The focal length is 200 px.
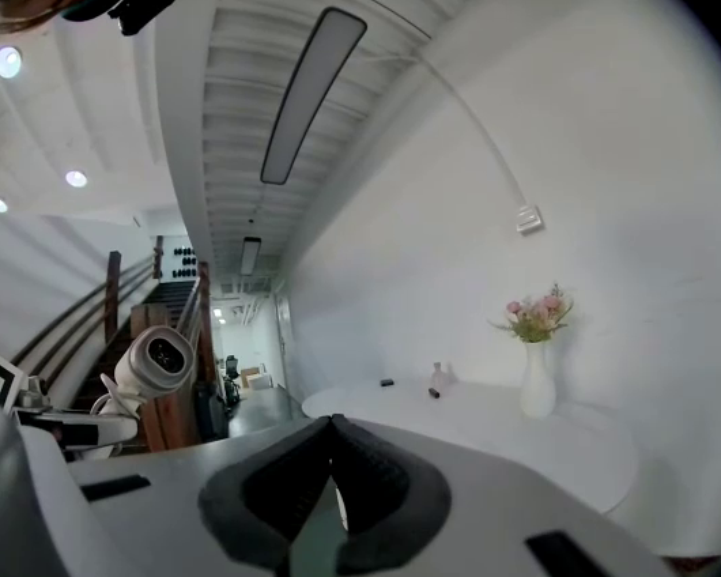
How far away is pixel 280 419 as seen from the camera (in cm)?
229.3

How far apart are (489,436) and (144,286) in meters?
5.08

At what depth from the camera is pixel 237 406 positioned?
2974mm

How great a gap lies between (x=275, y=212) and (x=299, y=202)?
0.33 m

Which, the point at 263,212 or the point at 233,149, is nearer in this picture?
the point at 233,149

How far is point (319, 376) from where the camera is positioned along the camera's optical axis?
2.13 metres

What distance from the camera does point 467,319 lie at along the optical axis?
0.83 meters

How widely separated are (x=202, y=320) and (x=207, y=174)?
5.960 ft

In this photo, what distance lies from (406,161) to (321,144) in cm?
84.7

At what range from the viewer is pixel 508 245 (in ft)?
2.28

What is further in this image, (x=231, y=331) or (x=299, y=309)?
(x=231, y=331)

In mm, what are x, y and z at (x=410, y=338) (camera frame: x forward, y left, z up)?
(1091, -274, -266)

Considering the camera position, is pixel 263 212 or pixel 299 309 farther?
pixel 299 309

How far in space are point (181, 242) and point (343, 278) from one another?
6198 millimetres

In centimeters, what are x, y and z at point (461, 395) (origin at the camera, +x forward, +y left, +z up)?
(67.5, -38.8, -38.6)

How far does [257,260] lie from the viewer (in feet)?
10.71

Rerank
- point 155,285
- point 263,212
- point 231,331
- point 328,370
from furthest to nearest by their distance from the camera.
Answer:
1. point 231,331
2. point 155,285
3. point 263,212
4. point 328,370

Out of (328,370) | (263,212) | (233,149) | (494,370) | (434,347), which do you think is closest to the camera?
(494,370)

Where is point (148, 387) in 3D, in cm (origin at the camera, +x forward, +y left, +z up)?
(12.6, 20.9, -9.3)

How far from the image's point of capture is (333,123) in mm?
1341

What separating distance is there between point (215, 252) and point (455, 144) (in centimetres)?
314.0

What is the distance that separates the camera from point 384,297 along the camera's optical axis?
1.26 metres

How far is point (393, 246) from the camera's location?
1.19 metres
